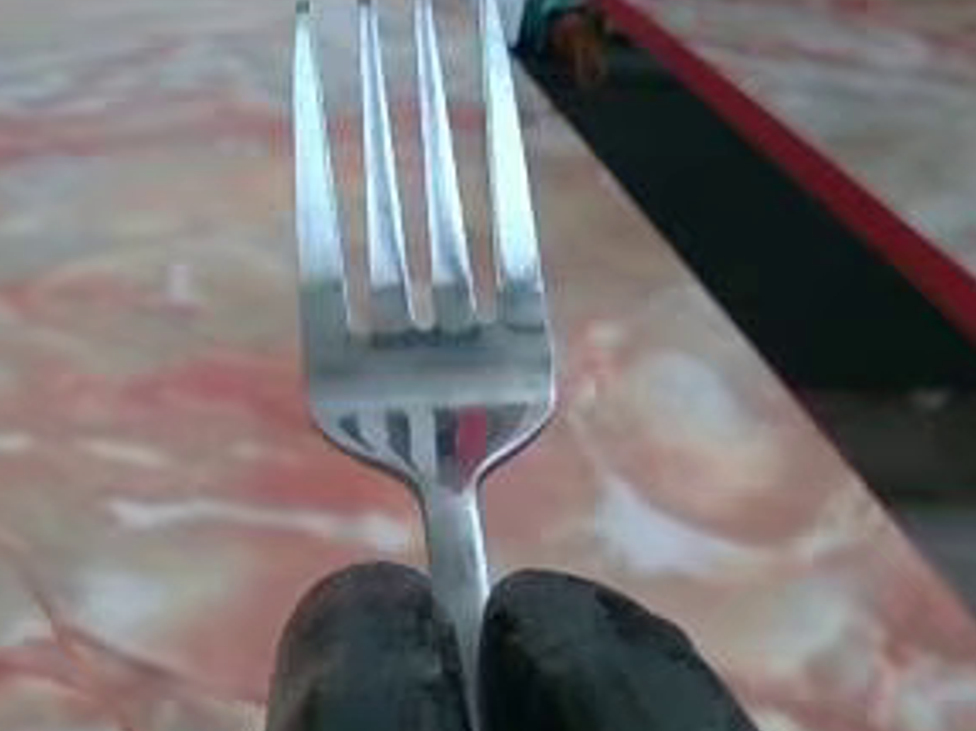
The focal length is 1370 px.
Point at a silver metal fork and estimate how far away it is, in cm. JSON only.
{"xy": [433, 399], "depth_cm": 12.6}
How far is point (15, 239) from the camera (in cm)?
41.2
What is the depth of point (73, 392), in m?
0.335
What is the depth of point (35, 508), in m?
0.292
